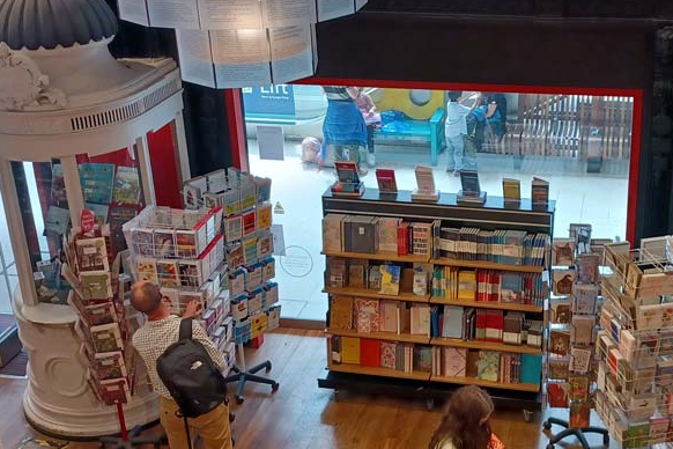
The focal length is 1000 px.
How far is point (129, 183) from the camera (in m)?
7.27
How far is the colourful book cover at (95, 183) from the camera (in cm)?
724.6
